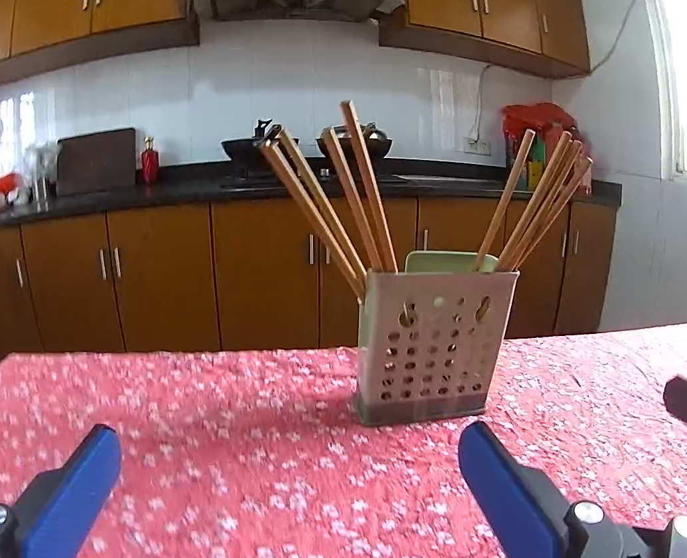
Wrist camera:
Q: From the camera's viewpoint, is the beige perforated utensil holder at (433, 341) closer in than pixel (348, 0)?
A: yes
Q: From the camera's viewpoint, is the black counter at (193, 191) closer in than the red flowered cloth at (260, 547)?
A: no
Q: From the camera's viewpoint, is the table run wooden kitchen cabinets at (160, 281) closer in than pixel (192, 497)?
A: no
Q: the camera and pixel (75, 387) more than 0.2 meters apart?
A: yes
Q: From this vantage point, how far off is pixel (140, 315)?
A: Approximately 138.9 centimeters.
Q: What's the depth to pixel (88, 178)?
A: It's 163.4 centimeters away.
